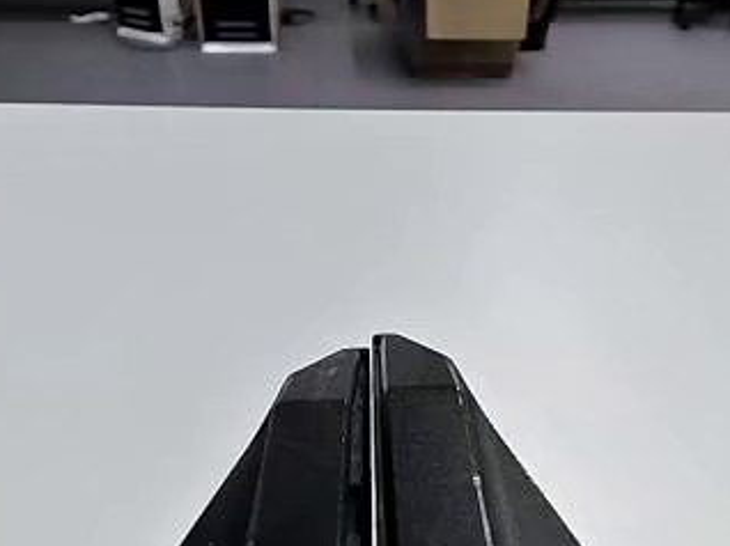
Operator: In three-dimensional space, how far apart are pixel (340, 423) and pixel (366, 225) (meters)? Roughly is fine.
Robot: 0.27m.
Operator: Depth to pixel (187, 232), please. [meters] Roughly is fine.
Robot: 0.33m.
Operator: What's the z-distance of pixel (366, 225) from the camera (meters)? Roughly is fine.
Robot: 0.35m.
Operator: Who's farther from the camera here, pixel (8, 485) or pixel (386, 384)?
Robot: Pixel (8, 485).
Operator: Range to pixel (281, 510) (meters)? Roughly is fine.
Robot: 0.06m.
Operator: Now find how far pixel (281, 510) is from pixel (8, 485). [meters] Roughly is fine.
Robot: 0.18m.
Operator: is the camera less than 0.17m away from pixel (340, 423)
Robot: Yes.
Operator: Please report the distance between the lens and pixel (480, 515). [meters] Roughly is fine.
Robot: 0.06m.
